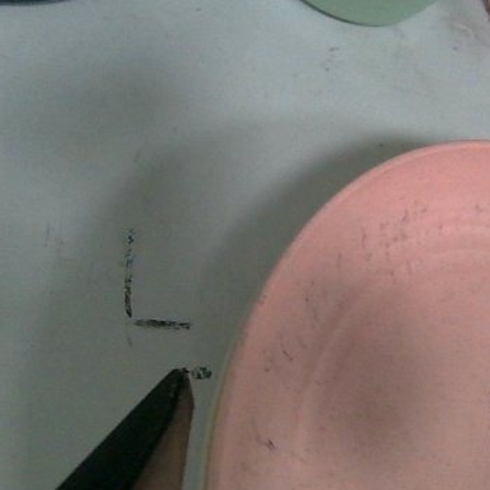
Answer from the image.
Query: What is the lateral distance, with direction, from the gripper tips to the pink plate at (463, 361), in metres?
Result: About 0.055 metres right.
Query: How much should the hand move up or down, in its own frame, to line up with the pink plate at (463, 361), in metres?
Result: It's 0.059 metres down in the gripper's frame.
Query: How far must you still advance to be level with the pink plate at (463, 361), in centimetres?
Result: About 7.2 centimetres, forward only.
